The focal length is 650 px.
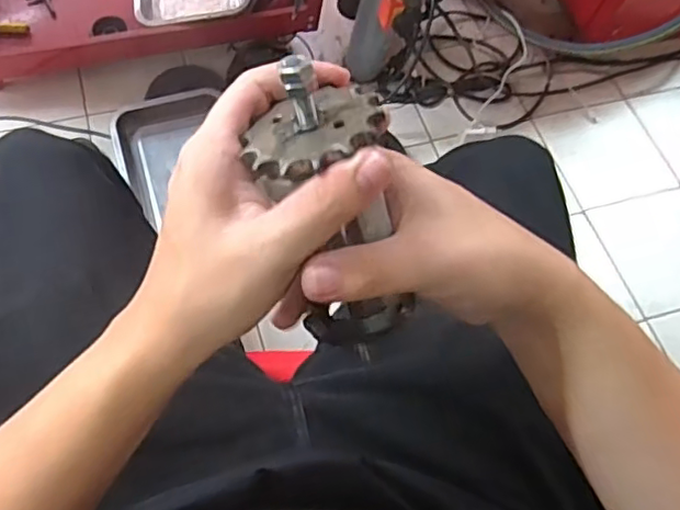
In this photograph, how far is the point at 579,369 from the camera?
31.0 centimetres

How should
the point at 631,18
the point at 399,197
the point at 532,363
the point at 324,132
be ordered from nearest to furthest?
the point at 324,132
the point at 399,197
the point at 532,363
the point at 631,18

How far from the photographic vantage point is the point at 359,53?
123.0 cm

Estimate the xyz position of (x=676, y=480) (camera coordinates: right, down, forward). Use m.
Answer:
(0.142, 0.096, 0.317)

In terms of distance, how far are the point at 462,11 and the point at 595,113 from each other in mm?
329

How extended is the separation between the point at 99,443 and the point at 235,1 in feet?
3.567

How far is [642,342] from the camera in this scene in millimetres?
310

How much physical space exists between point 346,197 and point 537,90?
1191mm

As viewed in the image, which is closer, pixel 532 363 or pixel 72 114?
pixel 532 363

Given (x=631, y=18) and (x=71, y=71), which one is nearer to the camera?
(x=71, y=71)

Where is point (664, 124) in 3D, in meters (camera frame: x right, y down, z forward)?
(0.627, -0.262, 1.359)

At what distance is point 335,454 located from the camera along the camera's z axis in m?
0.393

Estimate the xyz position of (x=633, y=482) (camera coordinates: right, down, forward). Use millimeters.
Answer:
(130, 101, 328)

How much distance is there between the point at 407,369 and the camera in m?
0.460

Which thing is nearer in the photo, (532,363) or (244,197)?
(244,197)

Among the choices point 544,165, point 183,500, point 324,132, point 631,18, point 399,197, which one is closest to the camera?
point 324,132

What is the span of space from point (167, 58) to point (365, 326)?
1061 millimetres

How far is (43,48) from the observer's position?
1.086m

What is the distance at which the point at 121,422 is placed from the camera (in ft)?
0.863

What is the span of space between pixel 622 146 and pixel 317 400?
3.559 ft

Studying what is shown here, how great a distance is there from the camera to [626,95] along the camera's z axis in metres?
1.367

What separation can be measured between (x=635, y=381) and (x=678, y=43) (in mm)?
1375

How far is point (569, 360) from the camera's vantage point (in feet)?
1.016
